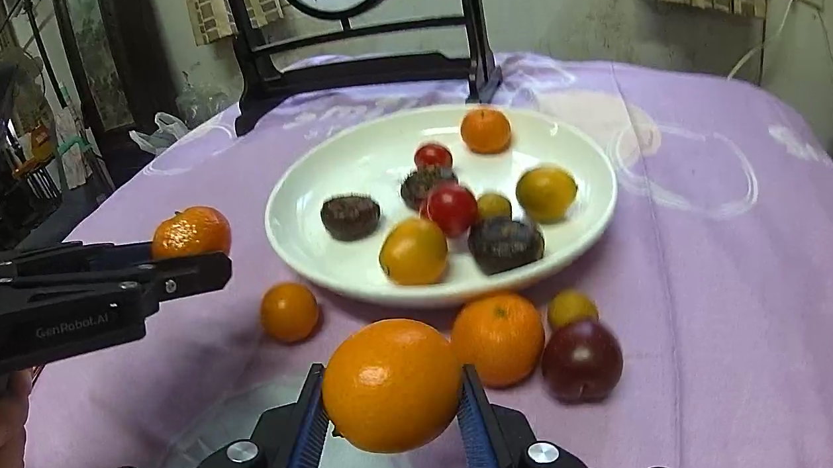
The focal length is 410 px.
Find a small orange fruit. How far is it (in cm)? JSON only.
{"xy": [393, 381], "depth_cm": 9.8}
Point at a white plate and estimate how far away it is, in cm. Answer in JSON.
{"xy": [371, 157], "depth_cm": 37.2}
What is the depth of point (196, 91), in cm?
141.4
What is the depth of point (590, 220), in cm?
23.2
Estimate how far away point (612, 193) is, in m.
0.23
